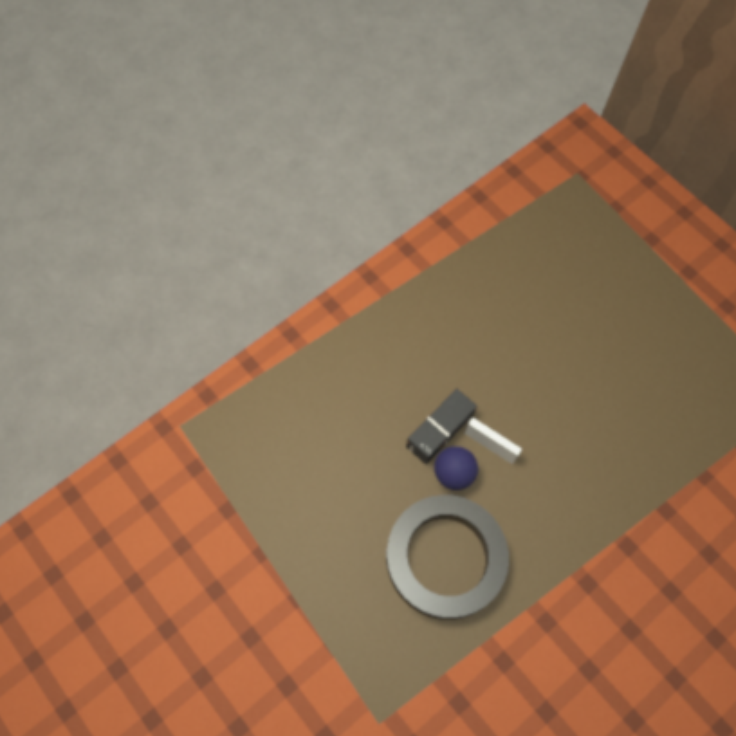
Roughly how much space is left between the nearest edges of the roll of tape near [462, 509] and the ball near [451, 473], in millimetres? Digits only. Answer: 7
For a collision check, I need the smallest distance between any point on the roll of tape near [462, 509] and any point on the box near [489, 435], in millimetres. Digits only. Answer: 61
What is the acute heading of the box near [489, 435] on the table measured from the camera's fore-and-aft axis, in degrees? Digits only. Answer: 58
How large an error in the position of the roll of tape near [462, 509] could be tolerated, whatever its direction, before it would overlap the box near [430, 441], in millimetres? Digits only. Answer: 37
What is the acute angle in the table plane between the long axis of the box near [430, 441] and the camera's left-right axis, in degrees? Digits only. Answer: 47
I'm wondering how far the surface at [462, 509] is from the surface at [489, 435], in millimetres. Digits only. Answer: 77
